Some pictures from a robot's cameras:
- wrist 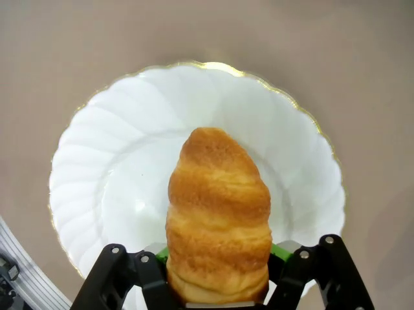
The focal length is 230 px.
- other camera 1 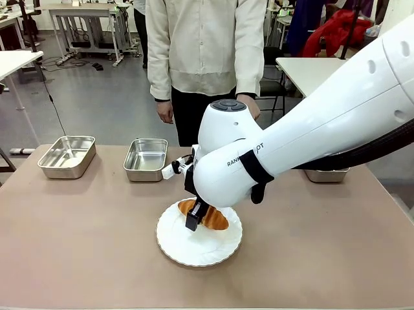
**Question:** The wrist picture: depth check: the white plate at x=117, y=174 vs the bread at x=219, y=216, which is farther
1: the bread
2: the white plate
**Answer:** 2

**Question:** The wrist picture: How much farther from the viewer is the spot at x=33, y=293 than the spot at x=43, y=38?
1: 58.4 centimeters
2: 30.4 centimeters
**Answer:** 2

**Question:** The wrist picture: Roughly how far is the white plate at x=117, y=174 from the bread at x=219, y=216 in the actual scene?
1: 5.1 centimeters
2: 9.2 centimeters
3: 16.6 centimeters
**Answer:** 2

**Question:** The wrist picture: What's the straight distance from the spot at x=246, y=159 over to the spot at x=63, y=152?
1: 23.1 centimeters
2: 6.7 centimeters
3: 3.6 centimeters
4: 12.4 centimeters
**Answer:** 4

